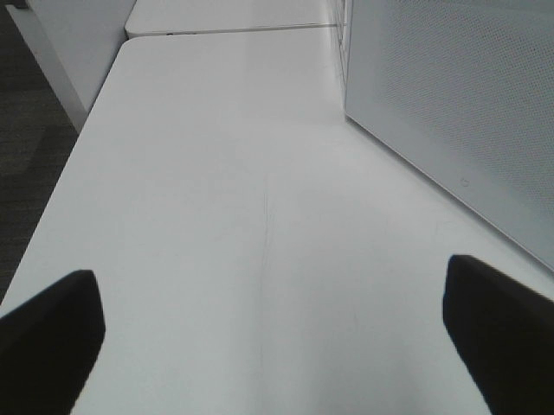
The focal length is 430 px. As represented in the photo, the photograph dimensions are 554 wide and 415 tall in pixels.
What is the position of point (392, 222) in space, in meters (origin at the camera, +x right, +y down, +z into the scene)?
(0.121, 0.035, 0.442)

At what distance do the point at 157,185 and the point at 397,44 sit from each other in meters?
0.304

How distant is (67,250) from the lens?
0.451m

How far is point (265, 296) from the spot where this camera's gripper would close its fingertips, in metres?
0.287

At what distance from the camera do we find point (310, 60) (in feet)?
2.124

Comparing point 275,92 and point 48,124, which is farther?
point 48,124

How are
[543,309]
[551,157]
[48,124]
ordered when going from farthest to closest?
[48,124], [551,157], [543,309]

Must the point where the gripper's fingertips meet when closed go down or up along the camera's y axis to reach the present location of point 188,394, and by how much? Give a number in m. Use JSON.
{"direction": "down", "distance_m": 0.134}

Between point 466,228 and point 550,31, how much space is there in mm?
205

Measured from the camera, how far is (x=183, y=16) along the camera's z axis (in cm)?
77.0

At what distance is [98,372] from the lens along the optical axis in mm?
365

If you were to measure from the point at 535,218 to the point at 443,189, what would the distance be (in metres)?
0.102

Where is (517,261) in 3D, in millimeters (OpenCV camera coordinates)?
(225, 68, 402)

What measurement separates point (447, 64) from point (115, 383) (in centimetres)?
38.9

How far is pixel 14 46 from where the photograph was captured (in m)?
2.268

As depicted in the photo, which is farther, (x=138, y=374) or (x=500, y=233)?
(x=500, y=233)

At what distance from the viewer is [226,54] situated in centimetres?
67.7

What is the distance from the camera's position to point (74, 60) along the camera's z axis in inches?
22.67

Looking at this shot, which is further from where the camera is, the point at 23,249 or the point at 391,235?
the point at 23,249

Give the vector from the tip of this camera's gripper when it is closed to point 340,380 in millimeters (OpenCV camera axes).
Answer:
(52, 122, 224)

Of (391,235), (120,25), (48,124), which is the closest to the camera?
(391,235)

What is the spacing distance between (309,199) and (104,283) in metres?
0.226

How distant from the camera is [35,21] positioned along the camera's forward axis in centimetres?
50.2

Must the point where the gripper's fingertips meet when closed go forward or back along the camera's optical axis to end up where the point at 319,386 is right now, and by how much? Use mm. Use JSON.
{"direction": "forward", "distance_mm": 223}

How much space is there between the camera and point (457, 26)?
343mm

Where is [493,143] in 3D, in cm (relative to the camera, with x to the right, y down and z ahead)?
(18.8, -3.9, 37.1)

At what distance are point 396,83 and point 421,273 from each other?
191 mm
